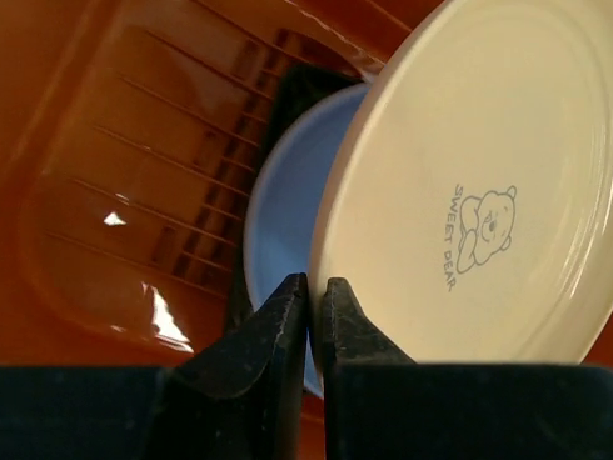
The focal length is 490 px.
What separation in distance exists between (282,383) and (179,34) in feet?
0.864

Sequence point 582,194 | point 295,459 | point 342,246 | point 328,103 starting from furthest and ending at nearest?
1. point 328,103
2. point 582,194
3. point 342,246
4. point 295,459

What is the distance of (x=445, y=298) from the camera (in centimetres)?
18.5

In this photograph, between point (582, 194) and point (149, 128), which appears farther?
point (149, 128)

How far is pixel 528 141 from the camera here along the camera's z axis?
18.7 cm

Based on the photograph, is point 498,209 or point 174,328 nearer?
point 498,209

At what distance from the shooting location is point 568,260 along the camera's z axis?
223 millimetres

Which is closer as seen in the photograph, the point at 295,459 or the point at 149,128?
the point at 295,459

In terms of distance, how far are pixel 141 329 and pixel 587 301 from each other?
0.790 feet

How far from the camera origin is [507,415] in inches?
1.25

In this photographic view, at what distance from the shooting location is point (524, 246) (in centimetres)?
20.5

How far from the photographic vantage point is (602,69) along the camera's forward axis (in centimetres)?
19.2

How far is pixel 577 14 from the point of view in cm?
17.0

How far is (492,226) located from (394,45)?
0.607 feet

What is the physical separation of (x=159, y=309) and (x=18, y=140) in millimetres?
120

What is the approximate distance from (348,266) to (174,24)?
8.35 inches

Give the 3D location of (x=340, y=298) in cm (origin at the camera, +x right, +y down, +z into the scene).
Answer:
(0.9, 1.7, 12.1)

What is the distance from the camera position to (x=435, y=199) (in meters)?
0.166

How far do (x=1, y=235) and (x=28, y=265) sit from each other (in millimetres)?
35

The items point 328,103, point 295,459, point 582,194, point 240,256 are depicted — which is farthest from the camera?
point 240,256

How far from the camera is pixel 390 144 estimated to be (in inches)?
5.76

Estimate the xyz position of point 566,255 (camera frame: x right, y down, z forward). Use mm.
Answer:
(121, 12, 222)

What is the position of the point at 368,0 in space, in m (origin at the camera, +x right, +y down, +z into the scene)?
(0.038, -0.141, 0.299)
